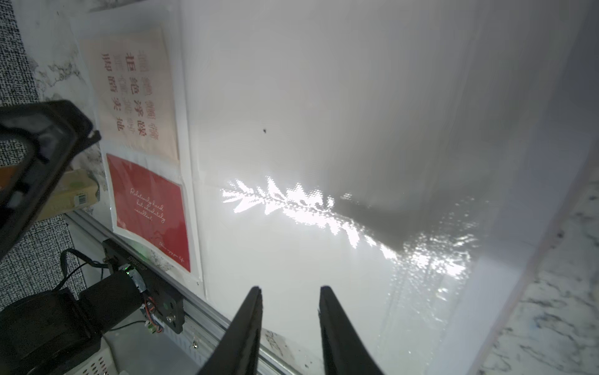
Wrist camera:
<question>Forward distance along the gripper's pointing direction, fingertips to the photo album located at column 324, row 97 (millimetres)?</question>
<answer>about 54 millimetres</answer>
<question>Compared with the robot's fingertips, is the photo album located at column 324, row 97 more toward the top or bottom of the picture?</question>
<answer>top</answer>
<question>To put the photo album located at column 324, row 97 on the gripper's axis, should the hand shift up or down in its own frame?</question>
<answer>up</answer>
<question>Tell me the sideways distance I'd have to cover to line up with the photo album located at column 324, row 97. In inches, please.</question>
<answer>right: 0.6 inches</answer>
